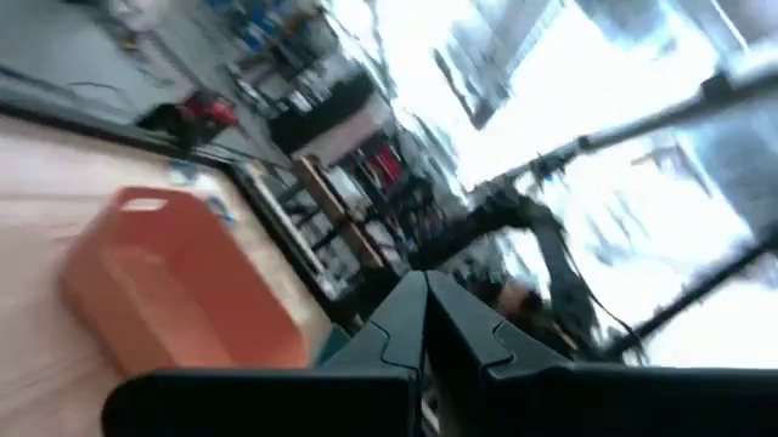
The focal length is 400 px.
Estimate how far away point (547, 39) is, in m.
3.641
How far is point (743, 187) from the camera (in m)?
3.037
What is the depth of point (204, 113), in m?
3.330
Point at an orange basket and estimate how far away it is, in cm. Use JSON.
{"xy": [165, 289], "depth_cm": 39.3}
